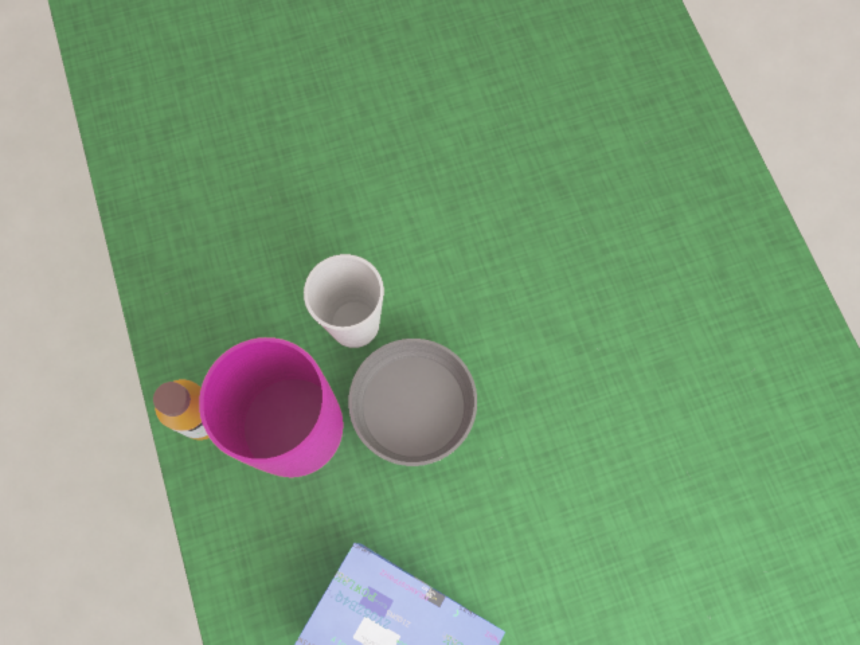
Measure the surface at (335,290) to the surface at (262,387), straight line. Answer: Around 12 cm.
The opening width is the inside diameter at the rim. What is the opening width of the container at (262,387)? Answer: Around 10 cm.
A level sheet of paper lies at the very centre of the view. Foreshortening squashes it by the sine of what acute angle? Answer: Around 74°.
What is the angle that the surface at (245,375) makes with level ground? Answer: Around 89°.
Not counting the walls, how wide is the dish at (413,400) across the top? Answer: Around 12 cm.
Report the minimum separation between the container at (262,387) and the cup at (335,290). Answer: Around 3 cm.
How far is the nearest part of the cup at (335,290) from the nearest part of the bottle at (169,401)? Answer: Around 13 cm.
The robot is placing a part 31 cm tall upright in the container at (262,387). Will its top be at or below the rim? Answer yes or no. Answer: No.
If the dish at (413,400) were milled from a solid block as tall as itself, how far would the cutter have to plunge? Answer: Around 3 cm.
